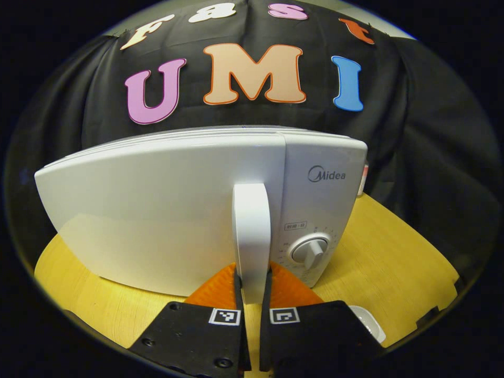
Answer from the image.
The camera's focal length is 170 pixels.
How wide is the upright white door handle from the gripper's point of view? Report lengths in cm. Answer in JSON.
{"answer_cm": 2.0}
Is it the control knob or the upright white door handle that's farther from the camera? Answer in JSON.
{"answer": "control knob"}
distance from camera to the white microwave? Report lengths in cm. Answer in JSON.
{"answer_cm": 11.0}
